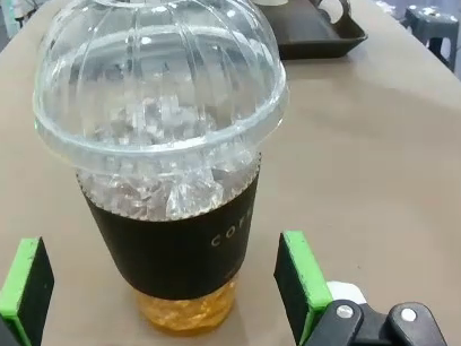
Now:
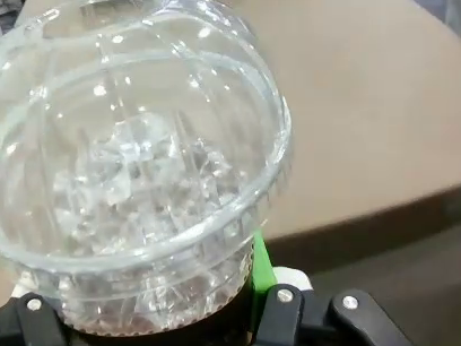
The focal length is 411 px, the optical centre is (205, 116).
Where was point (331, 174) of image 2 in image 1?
out of view
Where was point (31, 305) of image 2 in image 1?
on the gripper
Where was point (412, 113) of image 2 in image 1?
out of view
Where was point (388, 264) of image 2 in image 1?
out of view
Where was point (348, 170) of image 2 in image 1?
out of view
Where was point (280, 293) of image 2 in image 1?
on the gripper
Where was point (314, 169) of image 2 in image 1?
out of view
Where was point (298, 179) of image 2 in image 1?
out of view
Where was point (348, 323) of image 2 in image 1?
on the gripper
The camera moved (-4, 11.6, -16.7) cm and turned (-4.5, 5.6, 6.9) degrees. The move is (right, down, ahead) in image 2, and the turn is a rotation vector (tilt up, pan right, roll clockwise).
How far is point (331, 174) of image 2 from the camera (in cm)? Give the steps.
Same point in image 1: out of view, so can't triangulate
Estimated depth: about 29.9 cm
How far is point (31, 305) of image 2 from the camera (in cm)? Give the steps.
Same point in image 1: it moves with the camera, so can't triangulate
Estimated depth: about 9.1 cm
